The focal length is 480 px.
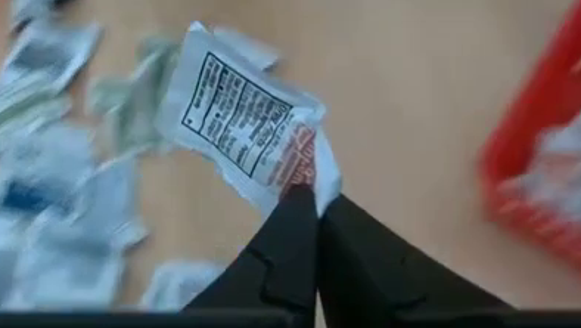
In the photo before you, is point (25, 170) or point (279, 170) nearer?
point (279, 170)

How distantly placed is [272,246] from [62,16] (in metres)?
0.285

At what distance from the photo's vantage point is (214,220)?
0.240 m

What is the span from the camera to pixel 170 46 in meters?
0.268

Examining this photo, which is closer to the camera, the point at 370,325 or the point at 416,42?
the point at 370,325

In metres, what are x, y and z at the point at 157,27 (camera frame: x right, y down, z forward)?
(-0.082, -0.084, 0.287)

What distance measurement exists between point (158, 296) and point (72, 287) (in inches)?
1.56

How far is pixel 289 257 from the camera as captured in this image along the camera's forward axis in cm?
7.1

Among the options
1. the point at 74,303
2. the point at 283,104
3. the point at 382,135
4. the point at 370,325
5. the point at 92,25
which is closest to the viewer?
the point at 370,325

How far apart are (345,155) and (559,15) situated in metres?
0.147

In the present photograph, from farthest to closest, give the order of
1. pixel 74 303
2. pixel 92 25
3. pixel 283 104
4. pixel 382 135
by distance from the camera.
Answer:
pixel 92 25 > pixel 382 135 > pixel 74 303 > pixel 283 104

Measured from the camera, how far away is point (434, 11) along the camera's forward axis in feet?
0.912

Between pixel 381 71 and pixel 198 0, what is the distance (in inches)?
4.82

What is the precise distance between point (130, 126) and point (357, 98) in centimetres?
12.4

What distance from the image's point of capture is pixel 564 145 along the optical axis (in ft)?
0.748

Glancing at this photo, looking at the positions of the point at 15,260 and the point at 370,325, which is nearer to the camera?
the point at 370,325

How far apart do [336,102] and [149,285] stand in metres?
0.133

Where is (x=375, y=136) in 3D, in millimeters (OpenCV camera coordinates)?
(43, -14, 252)

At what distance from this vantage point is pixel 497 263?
0.225 meters

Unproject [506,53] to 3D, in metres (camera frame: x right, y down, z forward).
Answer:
(0.117, -0.060, 0.264)

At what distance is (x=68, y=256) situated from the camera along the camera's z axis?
0.725ft

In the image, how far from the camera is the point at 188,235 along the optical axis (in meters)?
0.237

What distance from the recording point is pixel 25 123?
253 mm
